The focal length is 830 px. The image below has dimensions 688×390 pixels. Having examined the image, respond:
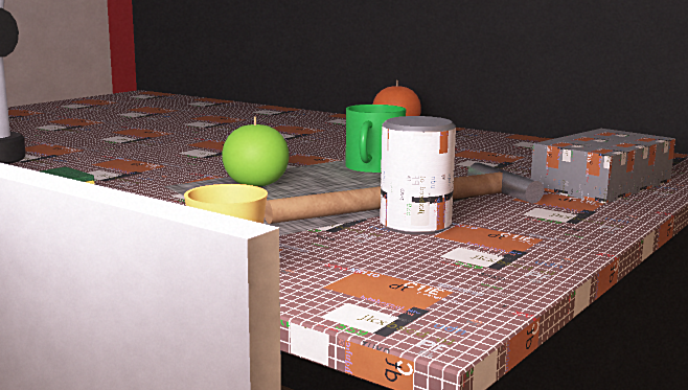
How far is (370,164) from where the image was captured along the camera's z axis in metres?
1.107

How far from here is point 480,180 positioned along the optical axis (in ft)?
3.201

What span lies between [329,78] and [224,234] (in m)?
1.281

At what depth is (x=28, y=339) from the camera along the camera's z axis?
45.0cm

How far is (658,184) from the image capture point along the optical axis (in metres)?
1.048

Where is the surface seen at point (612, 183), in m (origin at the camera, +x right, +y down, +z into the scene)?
(0.307, -0.013, 0.964)

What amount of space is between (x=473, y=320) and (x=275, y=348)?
0.297 metres

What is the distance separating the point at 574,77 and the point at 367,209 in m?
0.565

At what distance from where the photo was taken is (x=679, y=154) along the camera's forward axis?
49.00 inches

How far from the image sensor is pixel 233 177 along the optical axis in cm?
100.5

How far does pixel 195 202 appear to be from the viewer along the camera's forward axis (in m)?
0.661

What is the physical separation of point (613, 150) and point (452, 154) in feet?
0.831

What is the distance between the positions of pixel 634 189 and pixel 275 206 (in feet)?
1.453

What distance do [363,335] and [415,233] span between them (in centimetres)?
25.2

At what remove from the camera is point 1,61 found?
1.131 metres

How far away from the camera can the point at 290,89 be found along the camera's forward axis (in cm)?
166.4

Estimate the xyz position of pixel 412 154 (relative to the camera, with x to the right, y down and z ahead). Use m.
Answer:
(0.067, -0.040, 0.815)

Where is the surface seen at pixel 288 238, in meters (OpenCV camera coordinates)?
(-0.055, 0.044, 0.821)
